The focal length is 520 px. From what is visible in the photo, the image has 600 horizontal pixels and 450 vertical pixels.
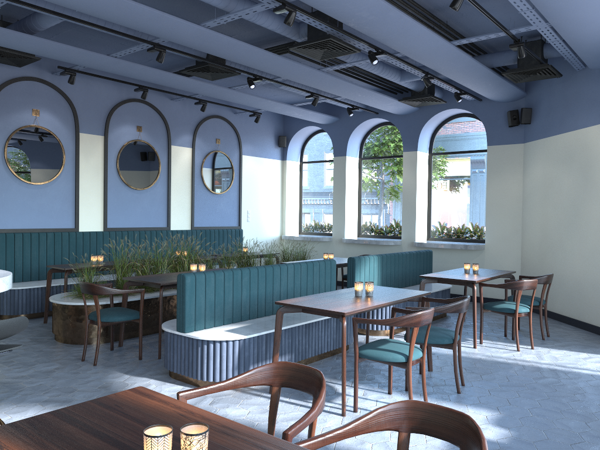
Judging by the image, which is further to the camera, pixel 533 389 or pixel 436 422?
pixel 533 389

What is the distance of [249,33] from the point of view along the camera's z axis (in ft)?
23.0

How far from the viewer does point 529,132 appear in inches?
326

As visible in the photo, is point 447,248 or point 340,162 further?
point 340,162

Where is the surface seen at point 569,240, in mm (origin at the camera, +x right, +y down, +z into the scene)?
(3750, 216, 7222)

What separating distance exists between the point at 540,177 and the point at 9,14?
7.70 metres

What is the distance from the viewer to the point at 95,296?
4926mm

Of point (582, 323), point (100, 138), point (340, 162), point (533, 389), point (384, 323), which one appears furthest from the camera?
point (340, 162)

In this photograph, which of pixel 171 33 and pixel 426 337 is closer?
pixel 426 337

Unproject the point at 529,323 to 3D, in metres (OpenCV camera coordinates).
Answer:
(2.58, 1.10, 5.84)

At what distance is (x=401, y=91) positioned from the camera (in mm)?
9764

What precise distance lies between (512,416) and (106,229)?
6686 millimetres

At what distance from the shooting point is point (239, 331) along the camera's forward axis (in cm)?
450

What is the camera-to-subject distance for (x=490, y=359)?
537cm

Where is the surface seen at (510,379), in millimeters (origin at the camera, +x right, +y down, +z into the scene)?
(1914, 1403, 4722)

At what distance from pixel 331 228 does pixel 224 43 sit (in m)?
6.17

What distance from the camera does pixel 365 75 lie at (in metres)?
8.60

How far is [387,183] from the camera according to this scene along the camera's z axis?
10.6 meters

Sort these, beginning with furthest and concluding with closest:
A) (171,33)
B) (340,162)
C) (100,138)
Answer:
(340,162) → (100,138) → (171,33)

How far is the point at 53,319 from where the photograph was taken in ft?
19.3

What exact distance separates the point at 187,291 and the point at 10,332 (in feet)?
6.31

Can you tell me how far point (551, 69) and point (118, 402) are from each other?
6686 millimetres

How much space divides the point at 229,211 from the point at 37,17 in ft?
17.4
